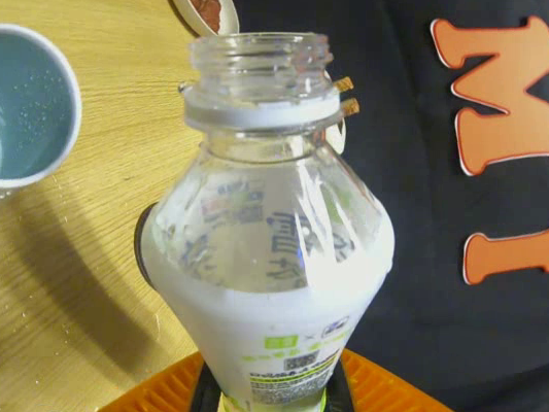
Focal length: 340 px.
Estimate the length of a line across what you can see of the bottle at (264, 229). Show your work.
True size ≈ 5.8 cm
Opposite edges: (160, 200), (392, 266)
Size in pixels = √((392 - 160)² + (266 - 200)²) = 241 px
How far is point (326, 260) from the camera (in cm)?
6.7
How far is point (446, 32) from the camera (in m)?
0.52
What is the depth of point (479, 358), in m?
0.74
